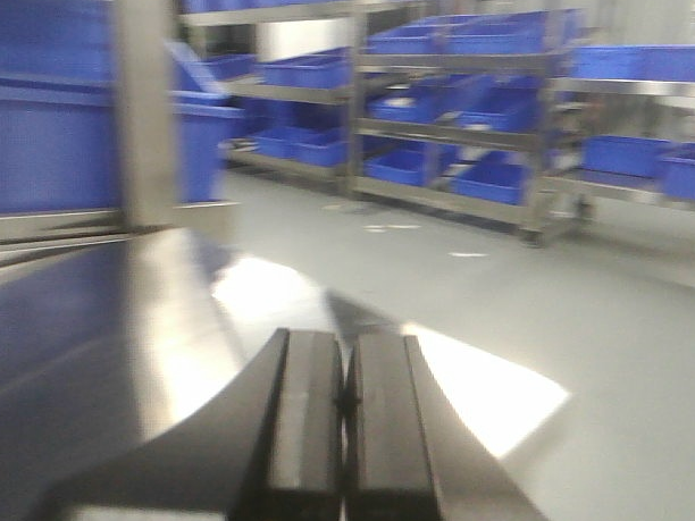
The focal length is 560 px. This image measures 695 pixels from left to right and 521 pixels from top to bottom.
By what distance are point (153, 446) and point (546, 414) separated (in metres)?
0.396

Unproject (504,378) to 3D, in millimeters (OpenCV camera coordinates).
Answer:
(126, 95, 461)

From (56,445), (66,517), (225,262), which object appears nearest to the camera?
(66,517)

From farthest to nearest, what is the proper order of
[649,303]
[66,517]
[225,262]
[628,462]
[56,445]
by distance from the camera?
1. [649,303]
2. [628,462]
3. [225,262]
4. [56,445]
5. [66,517]

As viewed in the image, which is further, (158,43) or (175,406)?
(158,43)

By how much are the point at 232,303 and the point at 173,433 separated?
460 mm

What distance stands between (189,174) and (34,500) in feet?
1.935

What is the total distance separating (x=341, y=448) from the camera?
0.091 m

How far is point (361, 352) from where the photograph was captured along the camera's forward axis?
4.18 inches

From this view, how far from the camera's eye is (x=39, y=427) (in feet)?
1.134

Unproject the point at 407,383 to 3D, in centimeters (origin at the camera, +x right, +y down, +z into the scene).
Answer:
(1.0, 2.1, 9.9)

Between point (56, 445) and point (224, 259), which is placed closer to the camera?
point (56, 445)

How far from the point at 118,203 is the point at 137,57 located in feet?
0.670

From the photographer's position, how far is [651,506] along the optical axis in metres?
1.305

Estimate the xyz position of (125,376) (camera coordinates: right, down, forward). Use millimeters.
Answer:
(-158, 82, 402)

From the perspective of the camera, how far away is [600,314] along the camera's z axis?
219.2cm

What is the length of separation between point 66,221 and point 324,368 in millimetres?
724

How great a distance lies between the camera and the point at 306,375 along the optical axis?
0.336 ft

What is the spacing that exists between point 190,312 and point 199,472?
0.452 m

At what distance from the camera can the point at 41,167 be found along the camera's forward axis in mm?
709

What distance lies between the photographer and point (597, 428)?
60.10 inches

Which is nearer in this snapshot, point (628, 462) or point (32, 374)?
point (32, 374)

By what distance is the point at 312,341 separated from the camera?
0.376ft
